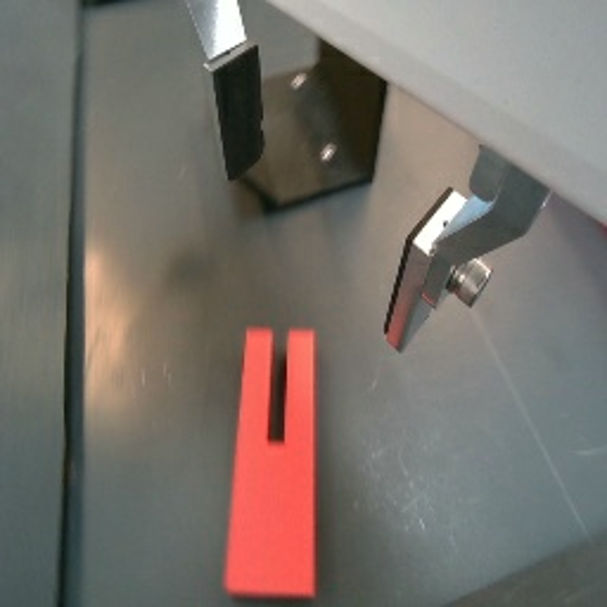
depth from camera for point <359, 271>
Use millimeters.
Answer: Approximately 253 millimeters.
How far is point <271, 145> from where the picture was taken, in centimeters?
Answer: It's about 29.8 centimeters away.
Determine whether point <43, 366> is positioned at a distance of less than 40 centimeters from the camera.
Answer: Yes
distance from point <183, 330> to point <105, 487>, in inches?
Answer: I'd say 3.1 inches.
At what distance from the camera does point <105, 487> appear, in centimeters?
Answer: It's roughly 19.7 centimeters from the lens.
